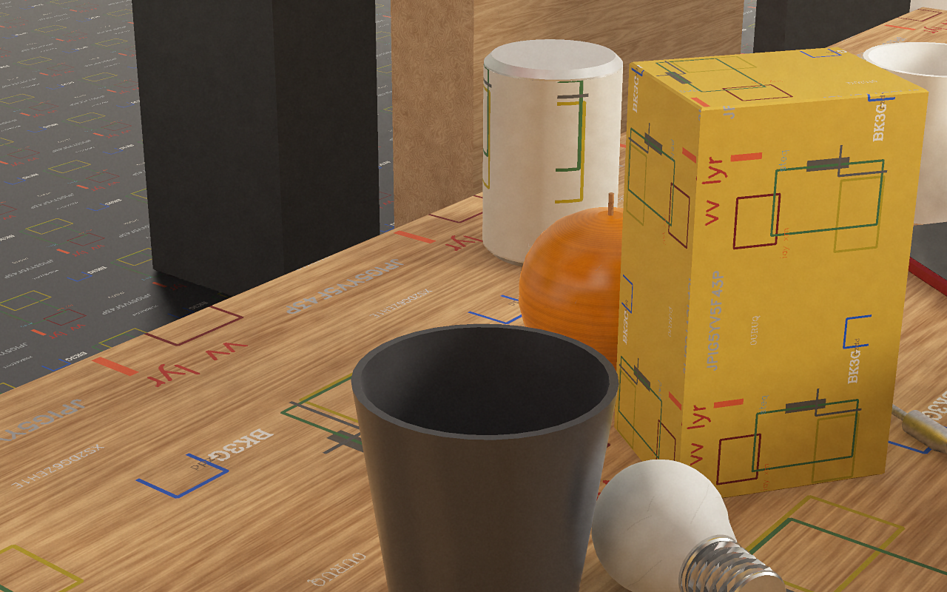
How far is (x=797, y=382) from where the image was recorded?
2.057 feet

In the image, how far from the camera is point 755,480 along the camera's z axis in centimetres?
63.9

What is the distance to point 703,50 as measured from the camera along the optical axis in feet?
7.536

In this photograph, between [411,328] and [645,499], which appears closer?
[645,499]

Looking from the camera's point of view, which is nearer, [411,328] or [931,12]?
[411,328]

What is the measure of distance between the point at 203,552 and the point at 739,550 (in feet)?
0.658

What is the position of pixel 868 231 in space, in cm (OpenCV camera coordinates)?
(15.0, -2.5, 61.0)

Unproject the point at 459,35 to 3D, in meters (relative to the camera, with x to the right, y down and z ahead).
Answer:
(-0.017, -0.304, 1.871)

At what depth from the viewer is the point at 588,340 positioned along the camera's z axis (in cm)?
70.4

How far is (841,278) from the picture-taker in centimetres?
61.5

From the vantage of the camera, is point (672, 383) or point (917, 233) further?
point (917, 233)

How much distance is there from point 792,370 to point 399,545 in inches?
7.52

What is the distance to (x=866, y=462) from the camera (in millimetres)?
652

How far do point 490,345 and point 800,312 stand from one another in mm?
133

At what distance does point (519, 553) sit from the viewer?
1.648 feet

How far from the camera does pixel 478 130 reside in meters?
1.910

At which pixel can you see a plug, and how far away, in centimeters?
[922,428], 67.6 centimeters

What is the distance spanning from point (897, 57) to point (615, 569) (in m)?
0.521

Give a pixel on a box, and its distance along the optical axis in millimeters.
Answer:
(765, 263), 602 millimeters
